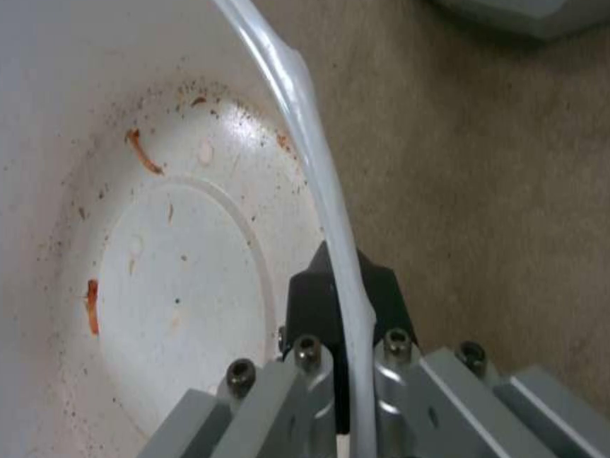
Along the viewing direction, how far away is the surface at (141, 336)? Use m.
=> approx. 0.207 m
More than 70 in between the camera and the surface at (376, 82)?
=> nope
